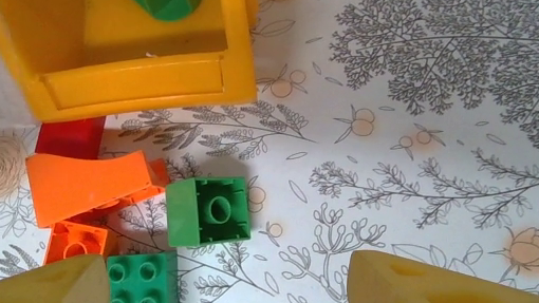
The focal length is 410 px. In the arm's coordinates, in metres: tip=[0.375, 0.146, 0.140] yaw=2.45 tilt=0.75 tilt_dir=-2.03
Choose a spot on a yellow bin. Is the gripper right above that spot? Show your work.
Yellow bin: at (136, 78)
Going straight down, the gripper lands at: (277, 252)
Gap right in the picture ~ -0.062 m
Gap up in the picture ~ 0.084 m
Picture right, in the arm's axes = (cos(yaw), sin(yaw)) = (cos(2.45), sin(2.45)) = (-0.770, 0.638)
Picture up, in the arm's axes = (-sin(yaw), cos(yaw)) = (-0.638, -0.770)
Move = gap right * picture right + gap up * picture up = -0.062 * (-0.770, 0.638) + 0.084 * (-0.638, -0.770) = (-0.006, -0.104) m
Target = tip + move = (0.375, 0.146) + (-0.006, -0.104) = (0.369, 0.042) m
Distance to move = sqrt((-0.006)**2 + (-0.104)**2) = 0.104 m
Lined up (within 0.02 m)? 0.104 >= 0.02, so no
